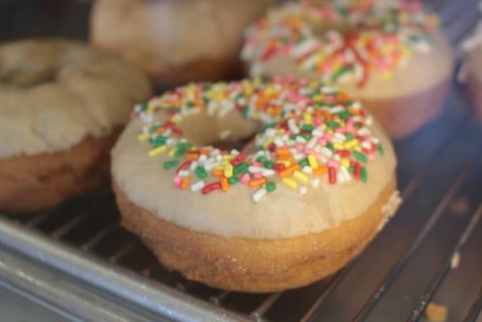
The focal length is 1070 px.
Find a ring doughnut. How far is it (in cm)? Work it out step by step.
Pixel: (253, 185)
Opposite edges: (114, 179), (393, 185)
Apparent size = √((393 − 114)² + (185 − 179)²) = 279 px
Actual size ≈ 8.8 cm
Distance = focal length × actual size / apparent size = 1070 × 8.8 / 279 = 33.7 cm
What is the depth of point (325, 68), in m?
0.405
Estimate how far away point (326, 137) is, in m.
0.342
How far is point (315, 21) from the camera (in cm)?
44.4
